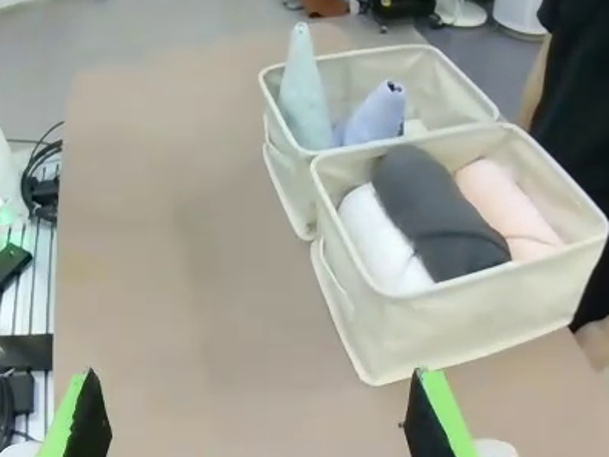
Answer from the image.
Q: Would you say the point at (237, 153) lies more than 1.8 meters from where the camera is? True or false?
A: false
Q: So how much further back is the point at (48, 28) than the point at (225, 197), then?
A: 2.592 meters.
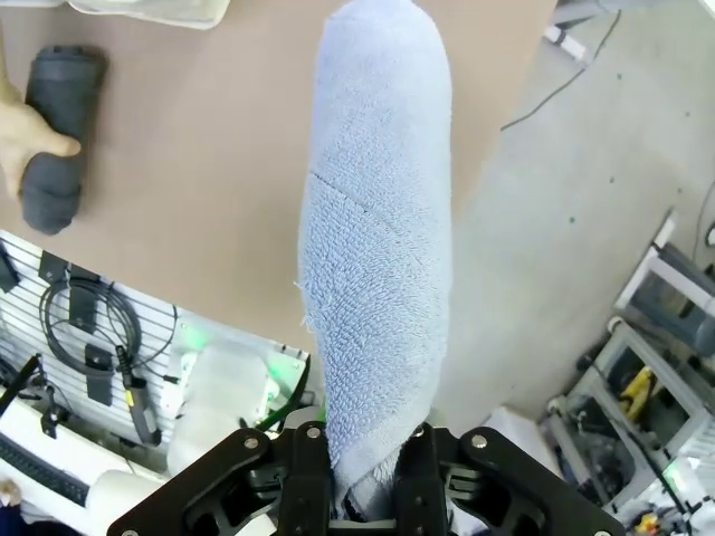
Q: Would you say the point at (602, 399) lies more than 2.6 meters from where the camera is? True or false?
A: false
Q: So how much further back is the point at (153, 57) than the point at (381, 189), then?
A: 0.253 meters.
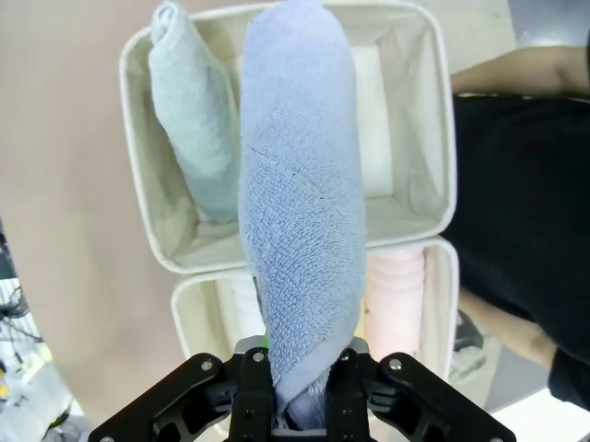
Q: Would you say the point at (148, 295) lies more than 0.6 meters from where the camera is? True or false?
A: false
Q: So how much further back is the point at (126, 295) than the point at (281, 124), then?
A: 0.324 meters.
